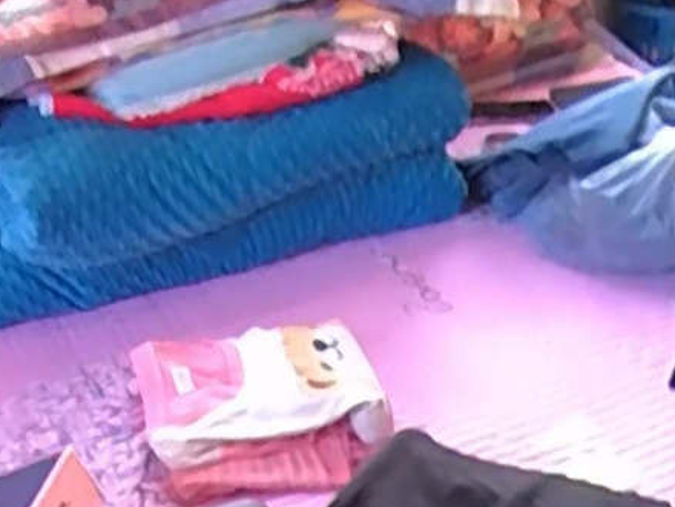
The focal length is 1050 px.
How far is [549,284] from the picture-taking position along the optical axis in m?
1.294

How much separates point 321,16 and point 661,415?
632 millimetres

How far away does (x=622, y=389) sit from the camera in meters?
1.103

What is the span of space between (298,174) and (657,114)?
0.430m

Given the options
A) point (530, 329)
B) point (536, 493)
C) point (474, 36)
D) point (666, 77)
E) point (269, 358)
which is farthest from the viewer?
point (474, 36)

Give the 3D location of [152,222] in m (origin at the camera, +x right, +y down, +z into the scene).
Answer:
(-0.215, -0.037, 1.205)

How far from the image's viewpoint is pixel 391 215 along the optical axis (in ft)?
4.640

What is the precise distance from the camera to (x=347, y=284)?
4.283ft

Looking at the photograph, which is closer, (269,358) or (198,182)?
(269,358)

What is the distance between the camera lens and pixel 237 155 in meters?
1.259

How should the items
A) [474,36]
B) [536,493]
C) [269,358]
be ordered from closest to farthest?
[536,493] < [269,358] < [474,36]

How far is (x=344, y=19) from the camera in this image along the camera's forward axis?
1.339 meters

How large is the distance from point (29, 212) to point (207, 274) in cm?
25.7

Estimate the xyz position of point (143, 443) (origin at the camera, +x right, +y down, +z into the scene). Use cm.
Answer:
(-18.8, 18.4, 99.9)

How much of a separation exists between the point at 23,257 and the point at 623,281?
0.706 meters

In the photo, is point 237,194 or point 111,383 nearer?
point 111,383

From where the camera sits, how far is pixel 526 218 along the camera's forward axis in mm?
1428

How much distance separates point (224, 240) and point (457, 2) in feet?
1.402

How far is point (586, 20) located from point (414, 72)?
65.7cm

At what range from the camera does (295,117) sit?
1.295 m

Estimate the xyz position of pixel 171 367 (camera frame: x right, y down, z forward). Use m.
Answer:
(-0.171, 0.117, 1.063)

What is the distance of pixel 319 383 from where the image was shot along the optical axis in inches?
40.79

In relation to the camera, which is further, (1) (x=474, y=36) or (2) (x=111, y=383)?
(1) (x=474, y=36)
